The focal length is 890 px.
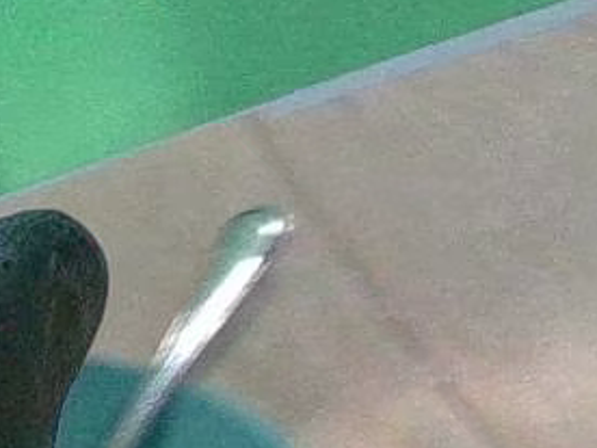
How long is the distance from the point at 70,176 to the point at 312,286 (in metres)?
0.15

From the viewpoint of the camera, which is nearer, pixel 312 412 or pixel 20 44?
pixel 312 412

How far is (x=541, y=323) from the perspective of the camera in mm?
275

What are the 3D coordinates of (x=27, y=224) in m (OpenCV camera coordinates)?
(-0.028, 0.000, 0.092)

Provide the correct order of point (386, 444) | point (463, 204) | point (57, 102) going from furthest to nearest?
point (57, 102) > point (463, 204) > point (386, 444)

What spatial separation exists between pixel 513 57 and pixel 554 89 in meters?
0.04

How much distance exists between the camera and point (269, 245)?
335mm

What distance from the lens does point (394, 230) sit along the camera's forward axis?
33.0 centimetres

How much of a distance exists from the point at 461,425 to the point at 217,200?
6.30 inches

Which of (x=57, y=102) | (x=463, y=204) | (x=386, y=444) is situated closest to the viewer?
(x=386, y=444)

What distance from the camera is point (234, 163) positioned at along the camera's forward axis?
0.39 m

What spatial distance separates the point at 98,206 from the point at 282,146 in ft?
0.28

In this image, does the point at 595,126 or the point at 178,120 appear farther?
the point at 178,120

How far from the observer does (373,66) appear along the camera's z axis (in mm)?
446

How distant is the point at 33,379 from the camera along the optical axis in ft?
0.27

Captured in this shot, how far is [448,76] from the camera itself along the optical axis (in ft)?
1.39

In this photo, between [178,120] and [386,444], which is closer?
[386,444]

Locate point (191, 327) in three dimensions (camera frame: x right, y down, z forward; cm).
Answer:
(-3.6, 3.5, 29.8)

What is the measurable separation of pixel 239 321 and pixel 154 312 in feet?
0.11

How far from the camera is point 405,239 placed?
1.065 feet

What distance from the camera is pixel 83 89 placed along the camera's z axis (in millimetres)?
398

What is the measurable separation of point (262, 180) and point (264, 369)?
11.7 cm

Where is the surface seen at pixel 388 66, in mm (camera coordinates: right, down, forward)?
(45, -80, 444)
